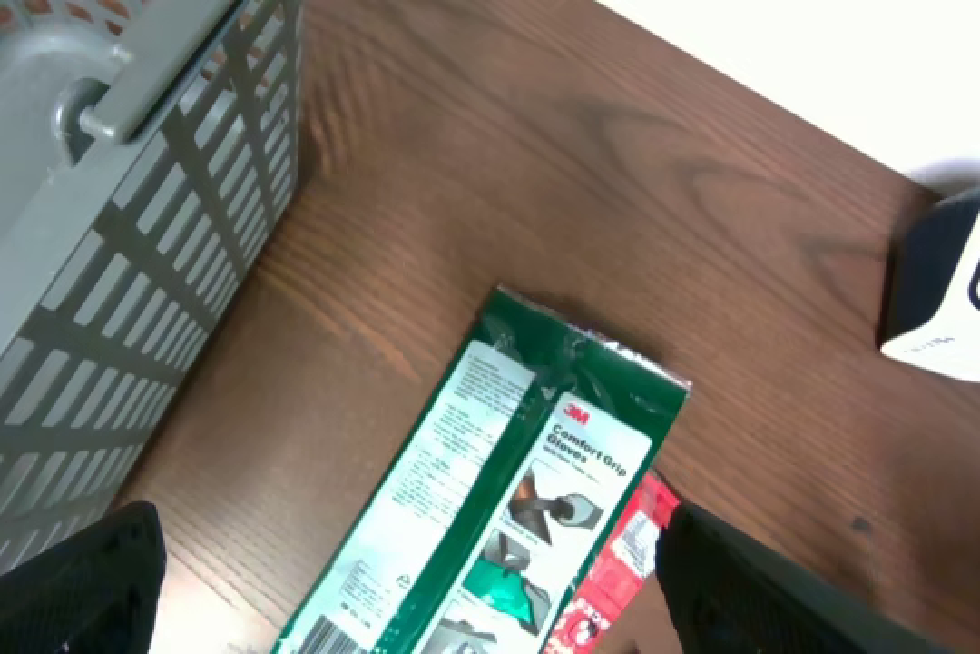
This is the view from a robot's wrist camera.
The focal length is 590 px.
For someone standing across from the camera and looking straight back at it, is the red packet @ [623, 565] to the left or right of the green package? left
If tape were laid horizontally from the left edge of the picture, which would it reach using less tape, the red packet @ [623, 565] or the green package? the green package
